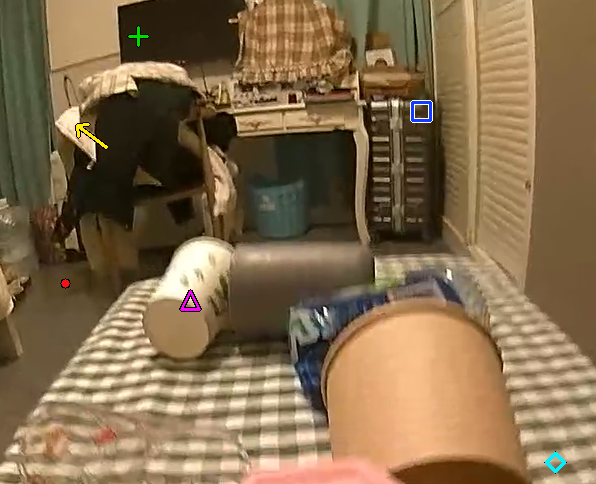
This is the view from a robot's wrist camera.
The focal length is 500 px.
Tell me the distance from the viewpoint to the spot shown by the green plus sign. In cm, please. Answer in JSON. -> {"value_cm": 263}
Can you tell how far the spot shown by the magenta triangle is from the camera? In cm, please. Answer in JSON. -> {"value_cm": 34}
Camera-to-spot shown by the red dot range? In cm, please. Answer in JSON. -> {"value_cm": 225}
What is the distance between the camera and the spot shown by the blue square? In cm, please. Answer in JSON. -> {"value_cm": 226}
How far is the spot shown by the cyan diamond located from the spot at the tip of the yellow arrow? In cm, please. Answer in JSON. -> {"value_cm": 184}
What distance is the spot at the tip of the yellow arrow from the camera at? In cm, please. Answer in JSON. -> {"value_cm": 169}
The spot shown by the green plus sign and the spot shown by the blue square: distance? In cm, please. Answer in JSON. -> {"value_cm": 163}
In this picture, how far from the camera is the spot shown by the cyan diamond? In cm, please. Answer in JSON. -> {"value_cm": 21}
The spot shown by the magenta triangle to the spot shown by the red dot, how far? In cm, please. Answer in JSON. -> {"value_cm": 219}
